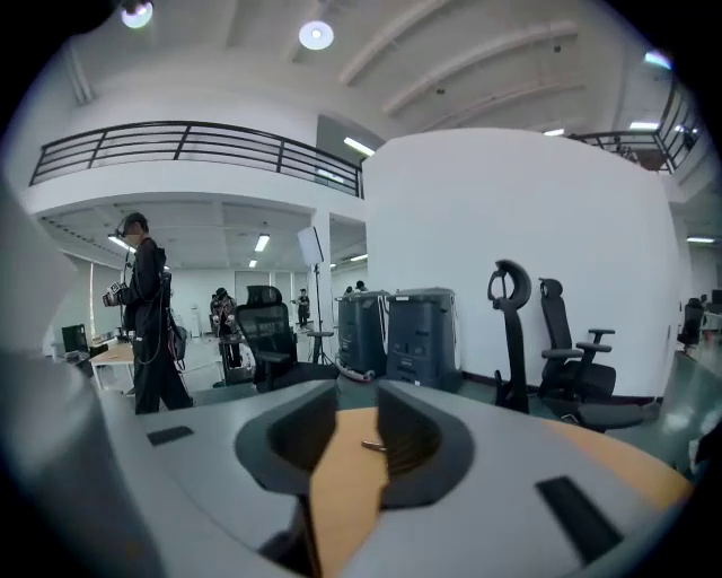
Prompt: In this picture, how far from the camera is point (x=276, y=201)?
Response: approximately 2.11 metres

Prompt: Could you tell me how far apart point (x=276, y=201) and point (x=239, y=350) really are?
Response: approximately 2.43 metres

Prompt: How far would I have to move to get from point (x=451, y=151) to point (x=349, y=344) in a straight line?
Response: approximately 2.90 metres

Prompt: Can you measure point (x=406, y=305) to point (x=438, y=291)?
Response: approximately 0.32 metres

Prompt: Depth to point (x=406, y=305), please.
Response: approximately 1.53 metres

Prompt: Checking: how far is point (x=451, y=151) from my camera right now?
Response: approximately 1.69 metres

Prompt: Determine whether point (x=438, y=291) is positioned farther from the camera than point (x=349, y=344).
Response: nope

